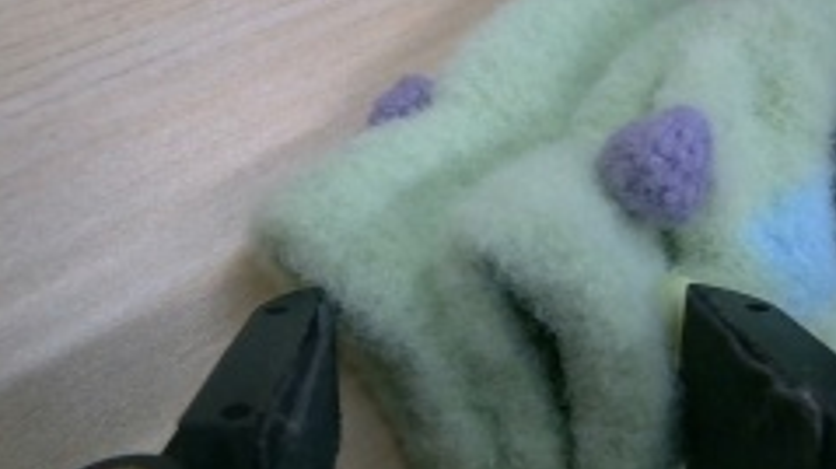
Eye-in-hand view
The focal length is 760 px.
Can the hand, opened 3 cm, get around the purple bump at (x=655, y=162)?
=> yes
